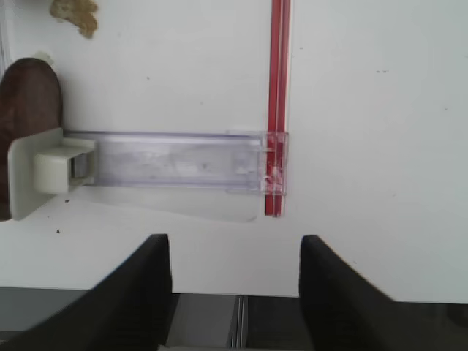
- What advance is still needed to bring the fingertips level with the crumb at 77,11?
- 12cm
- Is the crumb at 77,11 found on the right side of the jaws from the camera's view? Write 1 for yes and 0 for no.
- 0
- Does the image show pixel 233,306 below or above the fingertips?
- below
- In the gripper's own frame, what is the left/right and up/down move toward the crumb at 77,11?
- left 9cm and up 8cm
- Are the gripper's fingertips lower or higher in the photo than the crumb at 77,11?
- lower
